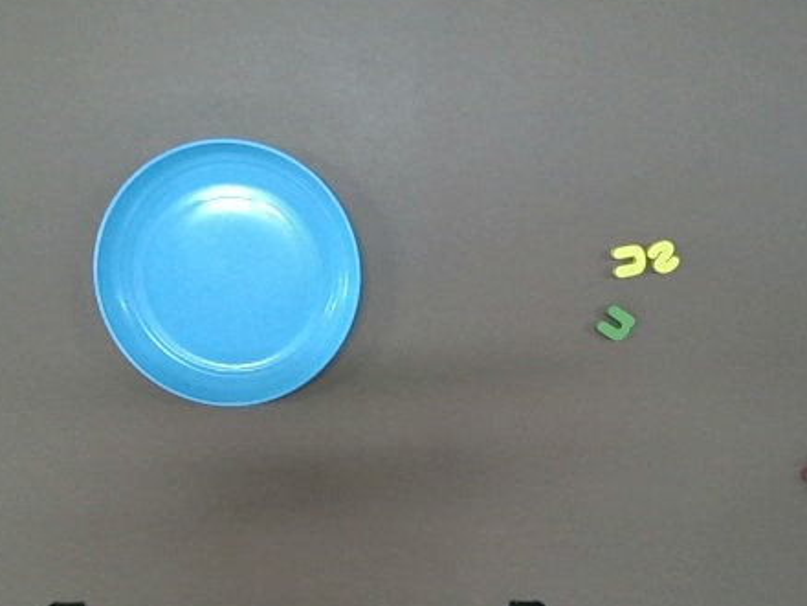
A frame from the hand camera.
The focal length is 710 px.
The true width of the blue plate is 7.8 inches.
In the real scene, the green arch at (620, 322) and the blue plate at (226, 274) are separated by 12.1 inches, point to point.
